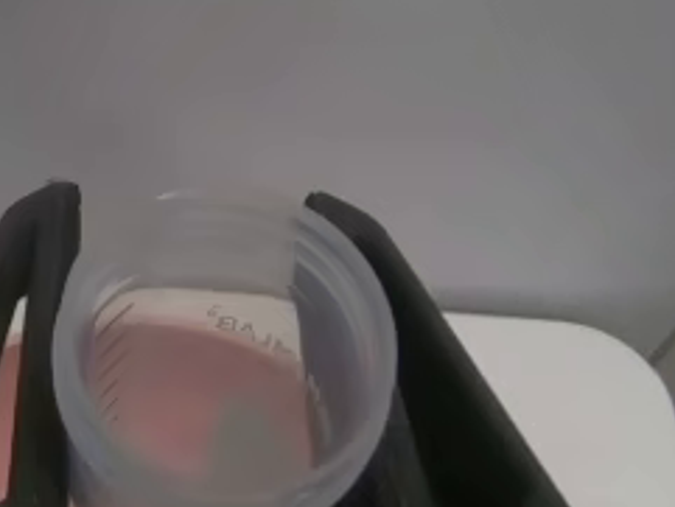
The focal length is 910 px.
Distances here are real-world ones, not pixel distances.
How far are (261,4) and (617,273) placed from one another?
6.40 inches

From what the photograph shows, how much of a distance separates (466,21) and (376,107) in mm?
33

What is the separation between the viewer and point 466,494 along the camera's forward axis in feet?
0.289

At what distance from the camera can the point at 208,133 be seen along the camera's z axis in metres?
0.259

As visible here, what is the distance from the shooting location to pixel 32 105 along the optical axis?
0.797 ft

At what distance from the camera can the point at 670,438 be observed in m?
0.324

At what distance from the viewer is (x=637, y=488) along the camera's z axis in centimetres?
30.9

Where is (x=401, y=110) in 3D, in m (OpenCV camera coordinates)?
(0.016, -0.039, 0.260)

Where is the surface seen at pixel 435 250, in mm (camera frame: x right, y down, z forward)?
(29, -1, 309)

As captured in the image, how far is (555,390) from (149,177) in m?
0.153

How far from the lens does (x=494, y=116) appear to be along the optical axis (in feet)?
0.868

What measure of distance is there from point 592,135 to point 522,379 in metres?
0.089

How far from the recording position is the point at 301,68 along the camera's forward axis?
24.4cm

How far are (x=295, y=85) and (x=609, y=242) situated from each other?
122 millimetres

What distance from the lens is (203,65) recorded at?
0.239 metres

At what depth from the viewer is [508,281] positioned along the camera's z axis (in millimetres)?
325

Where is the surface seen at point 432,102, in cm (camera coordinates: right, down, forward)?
(2.4, -4.1, 25.8)
